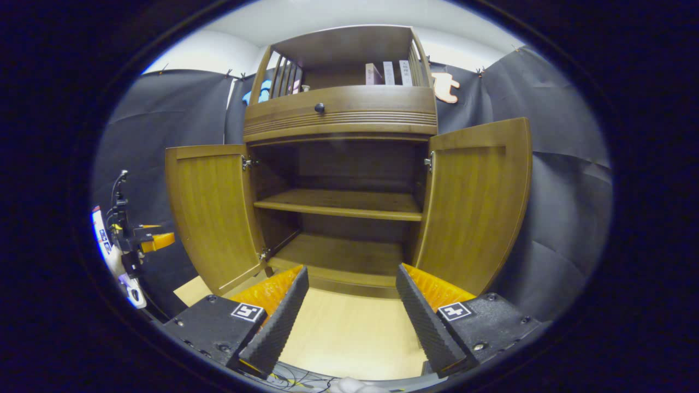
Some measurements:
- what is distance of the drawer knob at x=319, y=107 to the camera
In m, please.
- 0.373 m
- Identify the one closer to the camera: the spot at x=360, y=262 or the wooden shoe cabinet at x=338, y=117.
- The wooden shoe cabinet at x=338, y=117
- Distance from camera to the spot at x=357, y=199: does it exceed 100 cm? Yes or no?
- No
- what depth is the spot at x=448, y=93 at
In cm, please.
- 73.6 cm
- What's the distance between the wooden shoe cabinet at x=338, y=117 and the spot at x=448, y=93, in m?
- 0.868 m
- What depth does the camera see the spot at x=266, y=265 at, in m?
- 0.592 m
